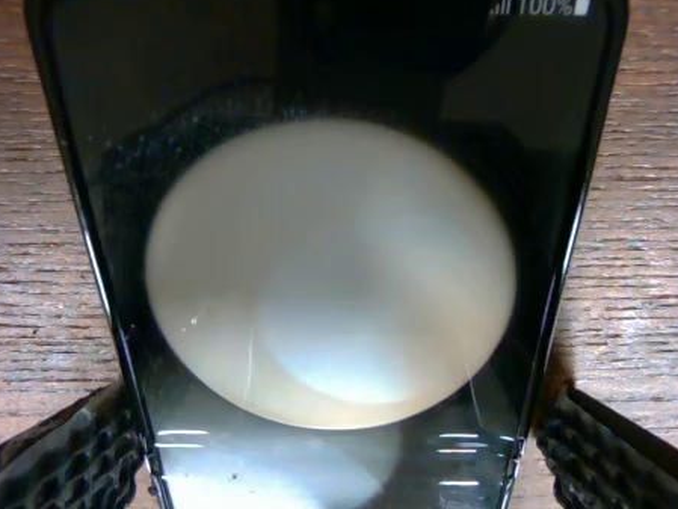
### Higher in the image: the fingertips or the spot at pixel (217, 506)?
the fingertips

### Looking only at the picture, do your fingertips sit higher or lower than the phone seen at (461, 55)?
lower

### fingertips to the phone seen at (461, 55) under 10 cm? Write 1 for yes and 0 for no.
1

